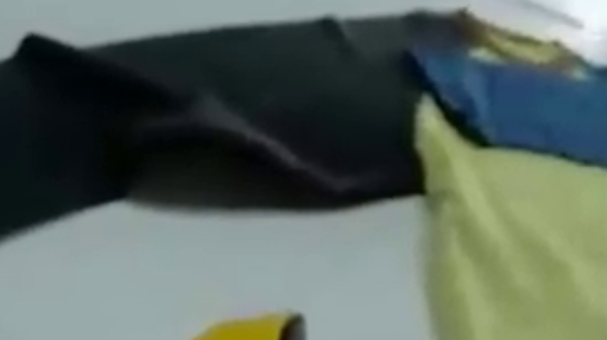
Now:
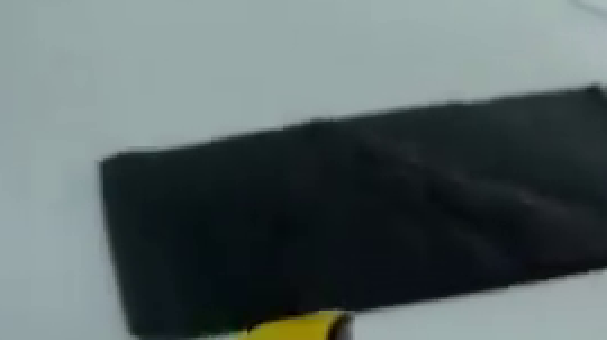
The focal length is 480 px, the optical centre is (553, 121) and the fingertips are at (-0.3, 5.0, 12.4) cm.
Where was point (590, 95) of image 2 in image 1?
[322, 26]
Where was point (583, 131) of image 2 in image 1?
[299, 62]
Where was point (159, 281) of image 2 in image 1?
out of view
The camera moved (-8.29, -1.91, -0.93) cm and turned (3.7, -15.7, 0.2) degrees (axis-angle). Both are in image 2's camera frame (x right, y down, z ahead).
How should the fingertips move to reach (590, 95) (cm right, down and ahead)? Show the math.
Match in image 1: (322, 26)
Lens distortion: too large to triangulate
Depth by eye ≈ 34.4 cm
Right of the camera = (x - centre x) × depth / focal length = (590 - 553) × 34.4 / 480 = 2.7 cm
Down from the camera = (y - centre y) × depth / focal length = (95 - 121) × 34.4 / 480 = -1.9 cm
Offset = (right, down, depth) - fingertips = (2.7, -1.9, 34.4) - (-0.3, 5.0, 12.4) = (3.0, -6.9, 22.0) cm
Is that point where the fingertips would close? no
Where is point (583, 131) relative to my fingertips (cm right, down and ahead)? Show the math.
Match in image 1: (299, 62)
Lens distortion: too large to triangulate
Depth by eye ≈ 30.3 cm
Right of the camera = (x - centre x) × depth / focal length = (583 - 553) × 30.3 / 480 = 1.9 cm
Down from the camera = (y - centre y) × depth / focal length = (131 - 121) × 30.3 / 480 = 0.6 cm
Offset = (right, down, depth) - fingertips = (1.9, 0.6, 30.3) - (-0.3, 5.0, 12.4) = (2.2, -4.4, 17.9) cm
Is that point where the fingertips would close? no
